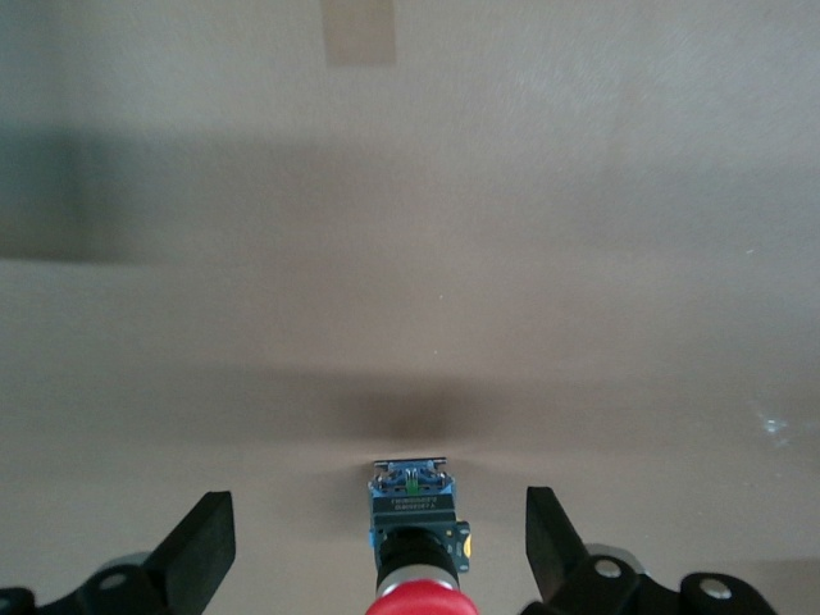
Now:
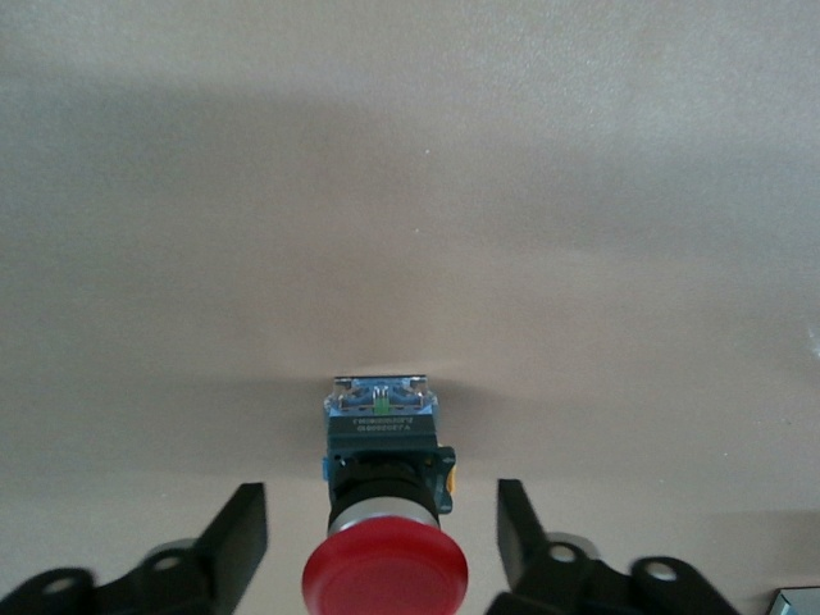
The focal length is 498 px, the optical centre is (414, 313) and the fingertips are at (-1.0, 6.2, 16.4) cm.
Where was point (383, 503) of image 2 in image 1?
[416, 570]
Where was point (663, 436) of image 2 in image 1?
[644, 498]
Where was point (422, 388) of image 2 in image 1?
[443, 469]
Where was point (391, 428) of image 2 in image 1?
[420, 506]
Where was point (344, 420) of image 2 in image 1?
[384, 501]
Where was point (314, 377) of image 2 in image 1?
[358, 460]
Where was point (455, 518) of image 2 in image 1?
[471, 577]
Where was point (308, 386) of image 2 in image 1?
[353, 468]
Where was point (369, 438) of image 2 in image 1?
[404, 515]
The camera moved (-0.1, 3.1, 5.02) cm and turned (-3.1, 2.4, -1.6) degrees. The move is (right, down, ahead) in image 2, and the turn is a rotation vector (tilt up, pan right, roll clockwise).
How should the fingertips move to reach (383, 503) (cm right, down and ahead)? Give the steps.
Same point in image 1: (416, 570)
Lens distortion: small
Corrected for the turn = (416, 570) rotated by (3.1, -2.4, 1.6) degrees = (389, 537)
Parallax in y = 537 - 503 = 34 px
Pixels from centre = 537 - 313 = 224 px
Depth = (focal length · move down - pixels from centre · move ahead) / parallax = (498 · 3.1 - 224 · 5.02) / 34 = (1543.8 - 1124.48) / 34 = 419.32 / 34 = 12.3 cm
Right of the camera = (x - centre x) · depth / focal length = (383 - 414) · 12.3 / 498 = -0.8 cm
Down from the camera = (y - centre y) · depth / focal length = (503 - 313) · 12.3 / 498 = 4.7 cm
Offset = (right, down, depth) - fingertips = (-0.8, 4.7, 12.3) - (-1.0, 6.2, 16.4) = (0.2, -1.5, -4.1) cm
Between the fingers? maybe
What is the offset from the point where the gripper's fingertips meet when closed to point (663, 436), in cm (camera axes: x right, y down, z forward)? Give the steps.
Same point in image 1: (644, 498)
Lens distortion: small
Corrected for the turn = (644, 498) rotated by (3.1, -2.4, 1.6) degrees = (611, 471)
Parallax in x = 611 - 663 = -52 px
Pixels from centre = 611 - 414 = 197 px
Depth = (focal length · move right - pixels from centre · move ahead) / parallax = (498 · (-0.1) - 197 · 5.02) / (-52) = (-49.8 - 988.94) / (-52) = -1038.74 / (-52) = 20.0 cm
Right of the camera = (x - centre x) · depth / focal length = (663 - 414) · 20.0 / 498 = 10.0 cm
Down from the camera = (y - centre y) · depth / focal length = (436 - 313) · 20.0 / 498 = 4.9 cm
Offset = (right, down, depth) - fingertips = (10.0, 4.9, 20.0) - (-1.0, 6.2, 16.4) = (11.0, -1.3, 3.6) cm
Between the fingers? no
